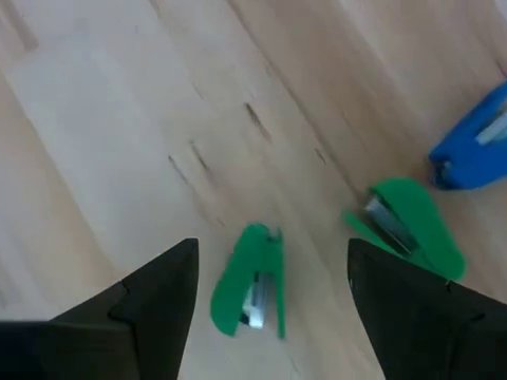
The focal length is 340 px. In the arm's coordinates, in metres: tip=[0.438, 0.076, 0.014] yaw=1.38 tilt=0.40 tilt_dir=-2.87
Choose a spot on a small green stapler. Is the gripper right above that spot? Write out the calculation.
Small green stapler: at (250, 284)
Going straight down, the gripper lands at: (278, 247)
Error right in the picture ≈ -0.009 m
Error up in the picture ≈ -0.012 m
Picture right, in the arm's axes = (cos(yaw), sin(yaw)) = (cos(1.38), sin(1.38)) = (0.190, 0.982)
Picture up, in the arm's axes = (-sin(yaw), cos(yaw)) = (-0.982, 0.190)
Move = error right × picture right + error up × picture up = -0.009 × (0.190, 0.982) + (-0.012) × (-0.982, 0.190) = (0.010, -0.011) m
Target = tip + move = (0.438, 0.076) + (0.010, -0.011) = (0.448, 0.065) m
Length of the move = √(0.010² + (-0.011)²) = 0.015 m
Lined up (within 0.02 m)? 0.015 < 0.02, so yes
